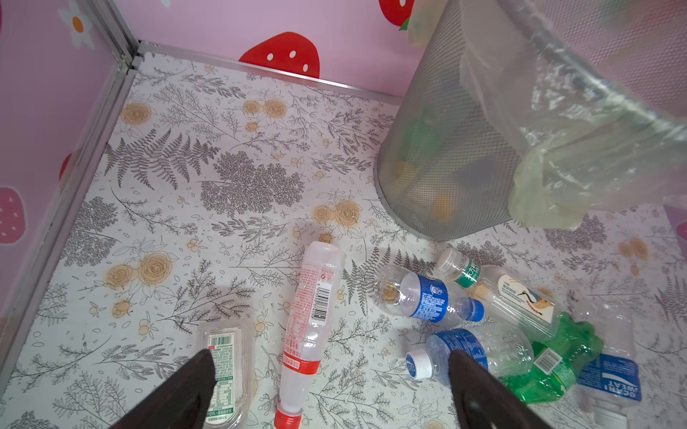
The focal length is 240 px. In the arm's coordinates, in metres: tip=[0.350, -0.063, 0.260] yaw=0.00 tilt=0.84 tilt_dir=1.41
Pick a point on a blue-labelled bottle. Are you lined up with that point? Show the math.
Blue-labelled bottle: at (411, 295)
Spot straight below the gripper: (301, 338)
Offset right in the picture ≈ 0.139 m
Offset up in the picture ≈ 0.044 m
Picture right, in the arm's axes = (cos(yaw), sin(yaw)) = (cos(0.00), sin(0.00)) = (1.000, 0.000)
Picture up, in the arm's axes = (-sin(yaw), cos(yaw)) = (0.000, 1.000)
Move = offset right × picture right + offset up × picture up = 0.139 × (1.000, 0.000) + 0.044 × (0.000, 1.000) = (0.139, 0.044) m
Goal = tip + move = (0.350, -0.063) + (0.139, 0.044) = (0.489, -0.019) m
Distance to move = √(0.139² + 0.044²) = 0.146 m
Lined up (within 0.02 m)? 0.146 ≥ 0.02, so no
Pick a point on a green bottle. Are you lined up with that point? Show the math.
Green bottle: at (564, 355)
Spot straight below the gripper: (301, 338)
Offset right in the picture ≈ 0.351 m
Offset up in the picture ≈ -0.026 m
Picture right, in the arm's axes = (cos(yaw), sin(yaw)) = (cos(0.00), sin(0.00)) = (1.000, 0.000)
Picture up, in the arm's axes = (-sin(yaw), cos(yaw)) = (0.000, 1.000)
Move = offset right × picture right + offset up × picture up = 0.351 × (1.000, 0.000) + (-0.026) × (0.000, 1.000) = (0.351, -0.026) m
Goal = tip + move = (0.350, -0.063) + (0.351, -0.026) = (0.701, -0.089) m
Distance to move = √(0.351² + (-0.026)²) = 0.352 m
Lined up (within 0.02 m)? 0.352 ≥ 0.02, so no
